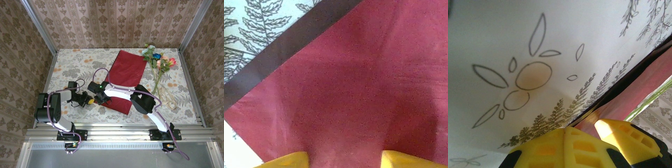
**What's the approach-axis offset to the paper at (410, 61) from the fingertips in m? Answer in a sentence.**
Looking down the gripper's axis, the fingertips are behind the paper at (410, 61) by 0.006 metres.

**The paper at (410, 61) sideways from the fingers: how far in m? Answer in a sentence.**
Seen from the wrist camera, the paper at (410, 61) is offset from the fingertips by 0.025 metres to the right.

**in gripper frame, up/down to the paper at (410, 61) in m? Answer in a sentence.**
The vertical component of the paper at (410, 61)'s offset from the gripper axis, in the wrist image, is 0.045 metres up.

